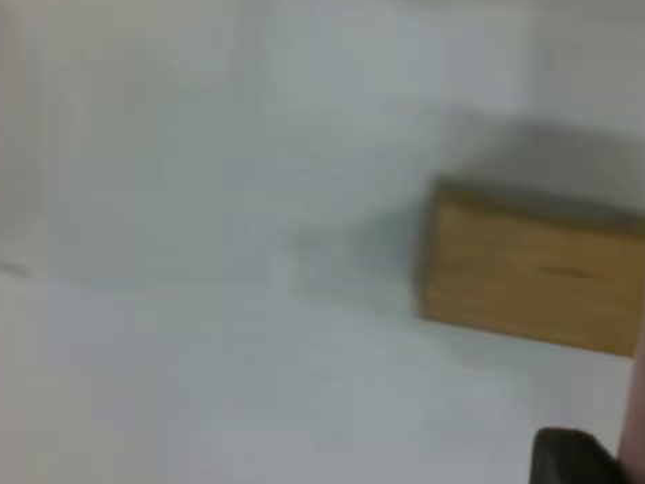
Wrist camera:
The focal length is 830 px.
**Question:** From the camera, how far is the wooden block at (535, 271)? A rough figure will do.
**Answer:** 8 inches.

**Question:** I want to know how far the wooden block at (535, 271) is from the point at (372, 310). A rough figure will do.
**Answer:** 2 inches.

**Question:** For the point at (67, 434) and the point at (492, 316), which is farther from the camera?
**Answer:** The point at (67, 434).

